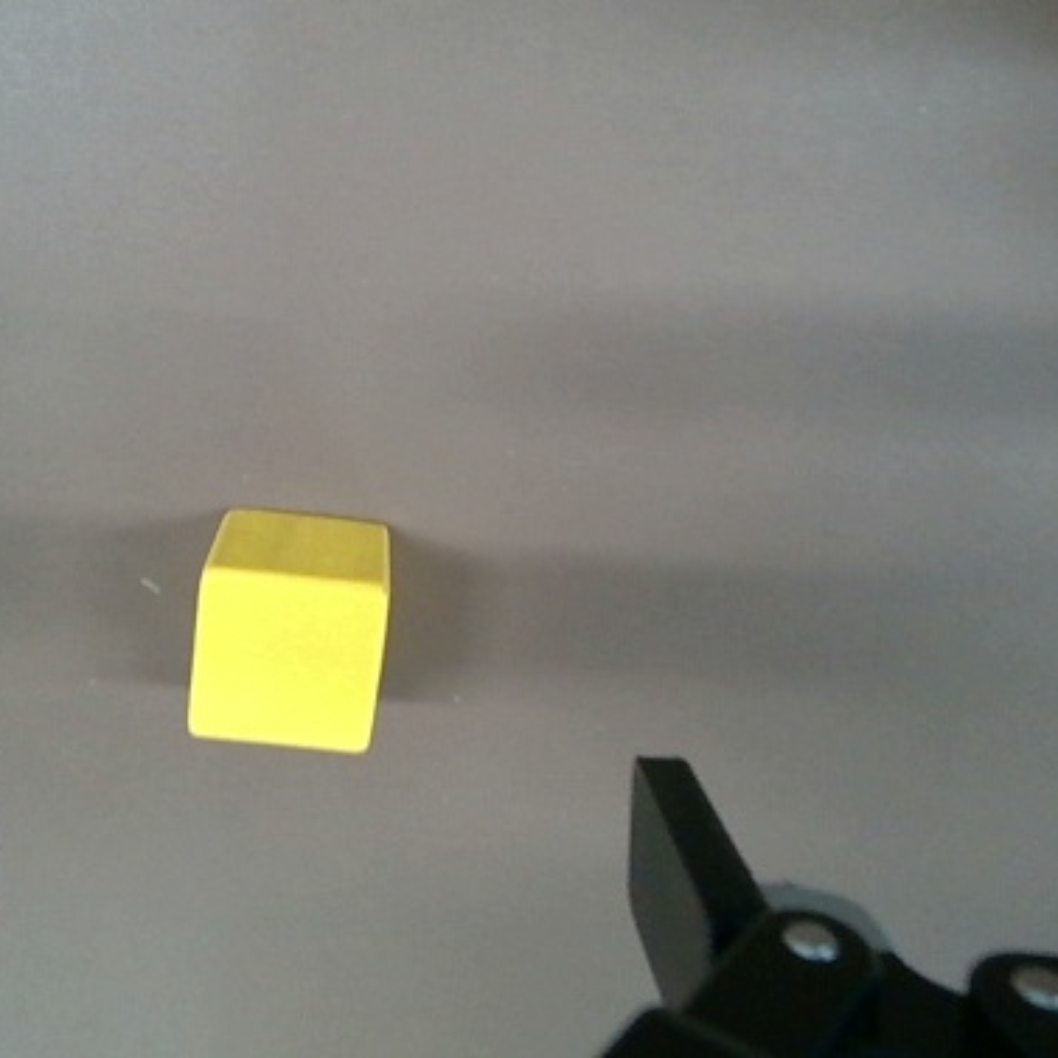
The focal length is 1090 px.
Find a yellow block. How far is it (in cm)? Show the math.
Pixel: (290, 630)
Opposite edges: (279, 745), (302, 516)
Apparent size = sqrt((302 - 279)^2 + (745 - 516)^2) = 230 px
Actual size: about 6.5 cm
Distance = focal length * actual size / apparent size = 1090 * 6.5 / 230 = 30.8 cm
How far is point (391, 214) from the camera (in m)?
0.309
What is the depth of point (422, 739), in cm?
34.6
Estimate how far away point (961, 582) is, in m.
0.332
